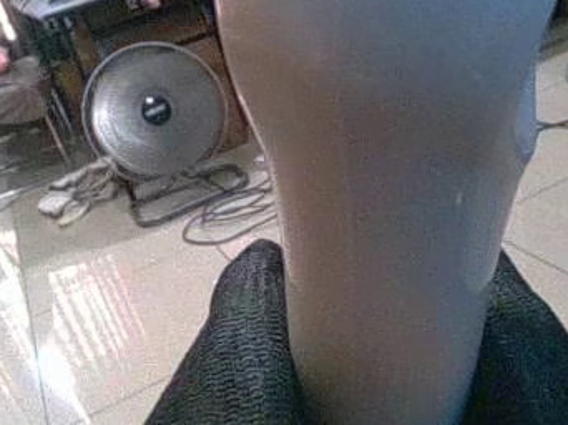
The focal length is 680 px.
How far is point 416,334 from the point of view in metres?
0.06

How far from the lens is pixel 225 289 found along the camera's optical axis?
0.08 m

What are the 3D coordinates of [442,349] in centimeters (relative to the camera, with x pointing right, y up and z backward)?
(1.5, -1.3, -6.2)

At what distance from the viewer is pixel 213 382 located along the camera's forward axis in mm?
62

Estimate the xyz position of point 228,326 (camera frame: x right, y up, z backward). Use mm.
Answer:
(-5, -11, -67)

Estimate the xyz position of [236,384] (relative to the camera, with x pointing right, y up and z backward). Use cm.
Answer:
(-0.4, -1.6, -6.1)

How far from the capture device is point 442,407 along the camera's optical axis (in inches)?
2.60

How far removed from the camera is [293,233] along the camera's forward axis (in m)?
0.06

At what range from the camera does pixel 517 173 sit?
0.197 feet

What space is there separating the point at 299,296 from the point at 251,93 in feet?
0.06

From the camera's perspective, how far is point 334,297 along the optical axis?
0.198 ft

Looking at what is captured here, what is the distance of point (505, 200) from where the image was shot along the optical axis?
6.0 cm

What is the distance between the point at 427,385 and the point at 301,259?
0.057 feet

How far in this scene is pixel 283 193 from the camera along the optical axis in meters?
0.06
